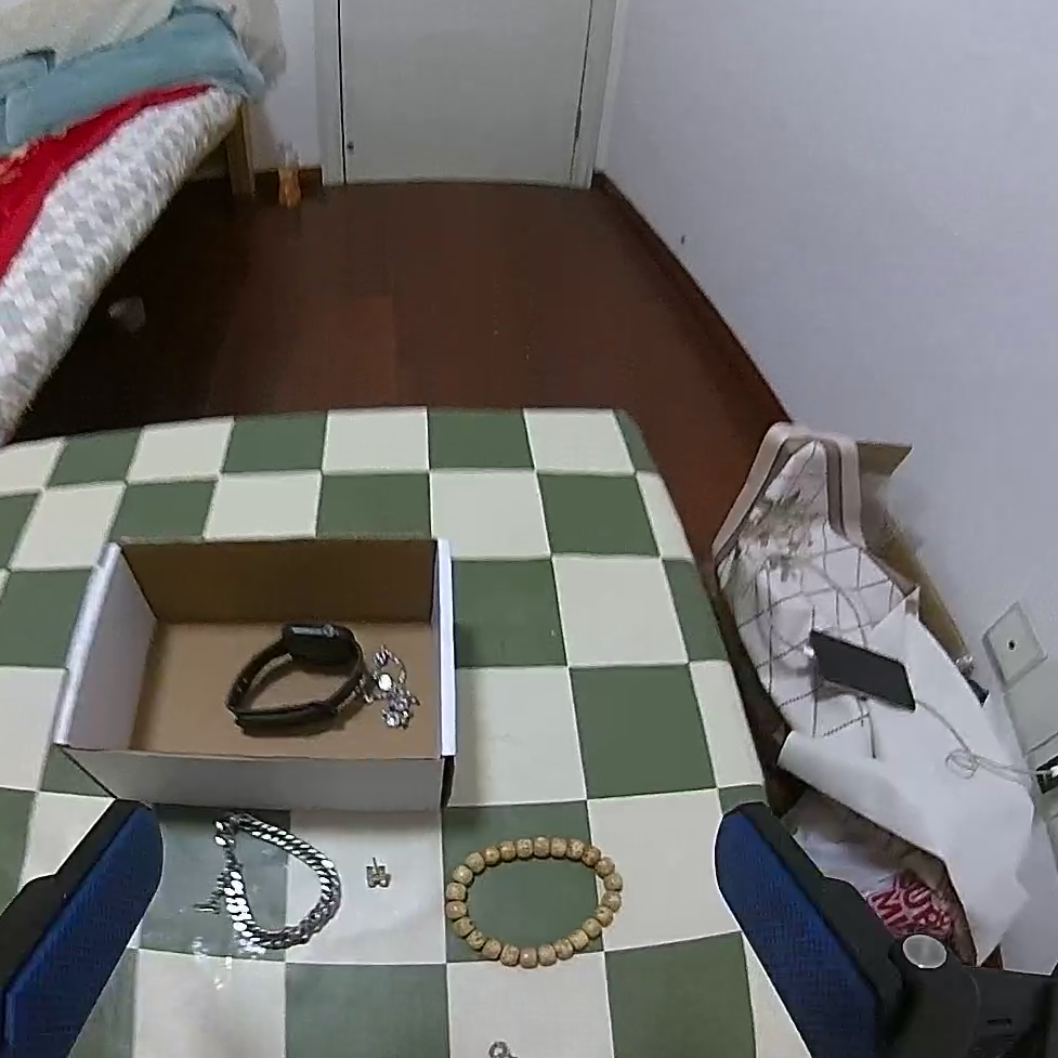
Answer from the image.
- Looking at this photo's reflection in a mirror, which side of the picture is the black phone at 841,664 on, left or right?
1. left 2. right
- 1
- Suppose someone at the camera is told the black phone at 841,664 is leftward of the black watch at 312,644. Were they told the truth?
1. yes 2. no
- 2
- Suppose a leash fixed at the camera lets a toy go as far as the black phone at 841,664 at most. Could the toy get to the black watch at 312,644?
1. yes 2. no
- 1
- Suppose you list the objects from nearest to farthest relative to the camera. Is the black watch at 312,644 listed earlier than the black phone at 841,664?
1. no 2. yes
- 2
